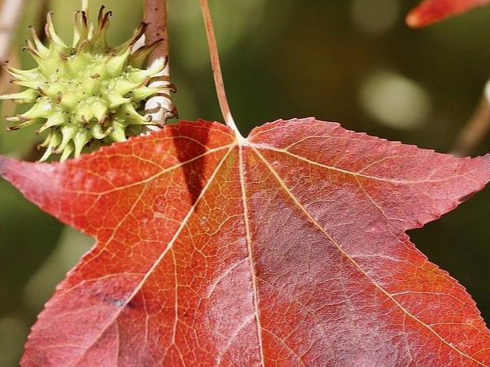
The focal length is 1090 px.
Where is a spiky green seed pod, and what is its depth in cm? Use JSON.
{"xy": [84, 87], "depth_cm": 21.1}
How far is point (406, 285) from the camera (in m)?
0.22
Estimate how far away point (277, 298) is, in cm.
21.9
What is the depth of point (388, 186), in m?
0.21
